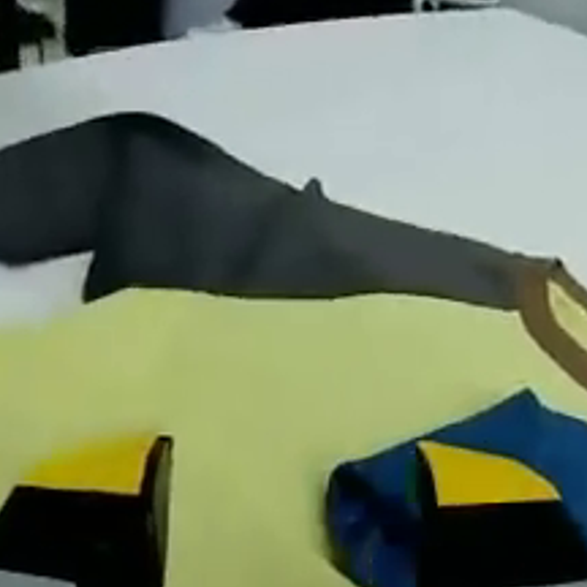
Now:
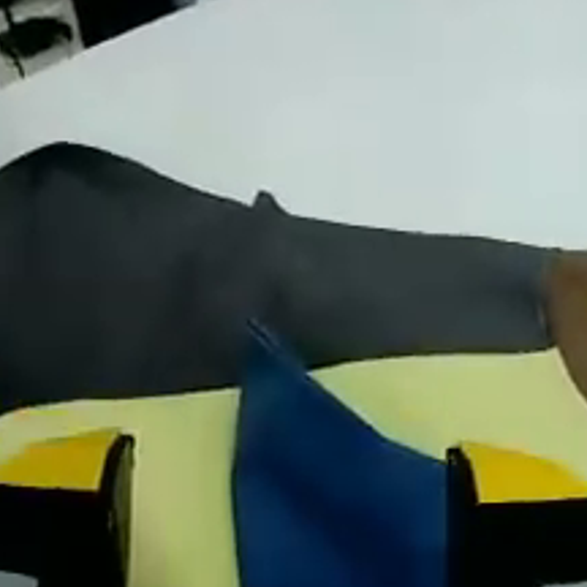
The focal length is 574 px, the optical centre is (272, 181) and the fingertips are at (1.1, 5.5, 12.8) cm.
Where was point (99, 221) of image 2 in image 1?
[181, 177]
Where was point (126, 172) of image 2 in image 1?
[197, 145]
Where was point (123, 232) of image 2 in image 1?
[204, 188]
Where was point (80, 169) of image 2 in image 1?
[158, 136]
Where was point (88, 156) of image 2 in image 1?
[165, 127]
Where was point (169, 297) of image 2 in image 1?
[244, 240]
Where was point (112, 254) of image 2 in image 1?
[196, 202]
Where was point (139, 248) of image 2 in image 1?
[218, 202]
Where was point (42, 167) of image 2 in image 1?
[123, 127]
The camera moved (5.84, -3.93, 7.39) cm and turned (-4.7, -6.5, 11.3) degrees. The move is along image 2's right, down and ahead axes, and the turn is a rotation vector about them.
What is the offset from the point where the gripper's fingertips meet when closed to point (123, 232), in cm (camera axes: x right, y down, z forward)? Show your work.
Match in image 1: (204, 188)
Lens distortion: small
Without the rotation = (204, 188) rotated by (4.7, 6.5, -11.3) degrees = (267, 148)
Disparity in x = 267 - 123 = 144 px
Pixels from centre = 267 - 272 = -5 px
Depth = (focal length * move right - pixels from centre * move ahead) / disparity = (574 * 5.84 - (-5) * 7.39) / 144 = (3352.16 - (-36.95)) / 144 = 3389.11 / 144 = 23.5 cm
Right of the camera ~ -6.3 cm
Down from the camera ~ 2.1 cm
From the fingertips = (right, down, depth) - fingertips = (-6.3, 2.1, 23.5) - (1.1, 5.5, 12.8) = (-7.4, -3.4, 10.7) cm
If I closed now, would that point be between the fingertips? no
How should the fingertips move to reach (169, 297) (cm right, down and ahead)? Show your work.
Match in image 1: (244, 240)
Lens distortion: small
Without the rotation = (244, 240) rotated by (4.7, 6.5, -11.3) degrees = (316, 191)
Disparity in x = 316 - 169 = 147 px
Pixels from centre = 316 - 272 = 44 px
Depth = (focal length * move right - pixels from centre * move ahead) / disparity = (574 * 5.84 - 44 * 7.39) / 147 = (3352.16 - 325.16) / 147 = 3027 / 147 = 20.6 cm
Right of the camera = (x - centre x) * depth / focal length = (169 - 272) * 20.6 / 574 = -3.7 cm
Down from the camera = (y - centre y) * depth / focal length = (297 - 181) * 20.6 / 574 = 4.2 cm
From the fingertips = (right, down, depth) - fingertips = (-3.7, 4.2, 20.6) - (1.1, 5.5, 12.8) = (-4.8, -1.3, 7.8) cm
If I closed now, would that point be between the fingertips? no
